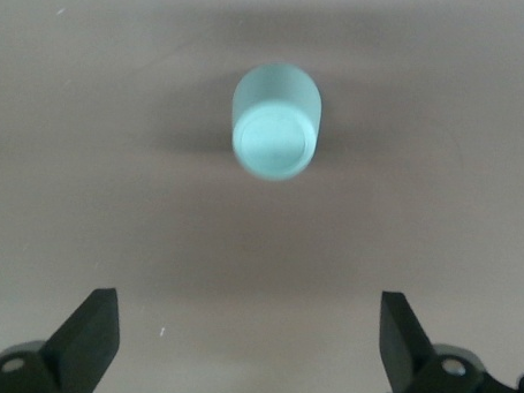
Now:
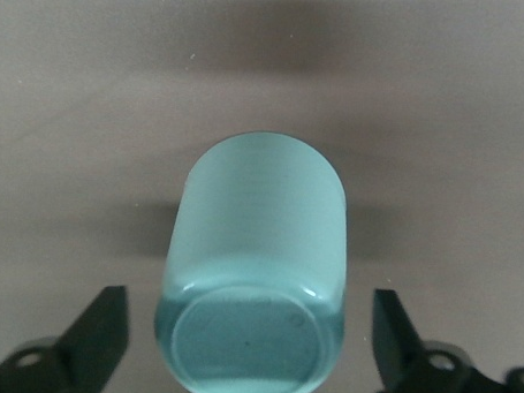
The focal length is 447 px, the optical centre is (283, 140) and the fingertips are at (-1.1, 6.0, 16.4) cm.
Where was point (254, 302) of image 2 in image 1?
[276, 121]
